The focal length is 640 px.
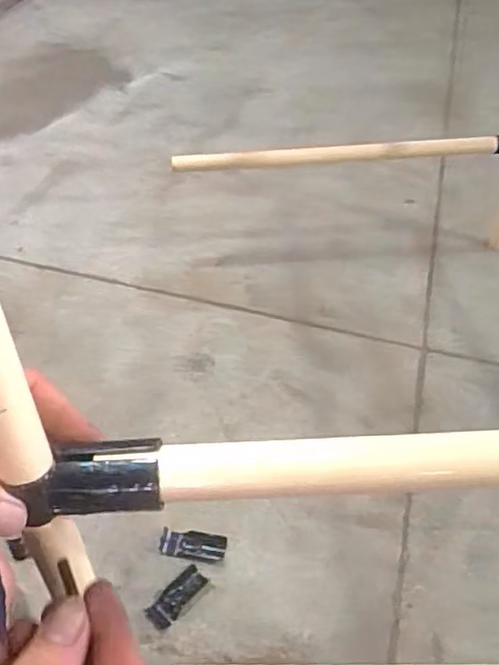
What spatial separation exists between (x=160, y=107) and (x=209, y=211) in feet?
1.823

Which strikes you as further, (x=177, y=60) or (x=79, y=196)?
(x=177, y=60)

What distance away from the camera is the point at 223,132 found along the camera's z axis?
64.35 inches

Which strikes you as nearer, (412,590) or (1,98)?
(412,590)

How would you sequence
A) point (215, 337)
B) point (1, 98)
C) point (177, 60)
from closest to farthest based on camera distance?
point (215, 337) < point (1, 98) < point (177, 60)

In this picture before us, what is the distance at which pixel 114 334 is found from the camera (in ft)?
3.494

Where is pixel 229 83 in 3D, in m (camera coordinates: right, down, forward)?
(-0.058, -0.726, 1.857)

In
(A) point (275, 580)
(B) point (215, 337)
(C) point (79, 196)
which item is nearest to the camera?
(A) point (275, 580)

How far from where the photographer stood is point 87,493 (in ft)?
0.982

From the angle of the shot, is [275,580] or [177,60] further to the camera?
[177,60]

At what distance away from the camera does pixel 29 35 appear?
2.122 metres

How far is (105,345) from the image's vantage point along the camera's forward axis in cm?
104.6

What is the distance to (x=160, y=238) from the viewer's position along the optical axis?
128.4cm

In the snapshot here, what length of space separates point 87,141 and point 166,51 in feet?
2.110

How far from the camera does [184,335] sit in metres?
1.084

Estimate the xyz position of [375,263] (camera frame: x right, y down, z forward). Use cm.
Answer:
(24.9, -13.7, 127.4)

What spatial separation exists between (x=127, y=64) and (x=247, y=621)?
1717 mm

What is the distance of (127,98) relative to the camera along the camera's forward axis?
176.5 cm

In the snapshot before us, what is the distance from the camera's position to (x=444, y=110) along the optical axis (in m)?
1.868

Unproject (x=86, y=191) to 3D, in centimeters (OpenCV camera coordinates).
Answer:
(-35.9, -31.1, 138.8)

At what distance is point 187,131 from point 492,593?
1.276 m

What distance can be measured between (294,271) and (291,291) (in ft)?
0.209

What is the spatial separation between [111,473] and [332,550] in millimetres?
592
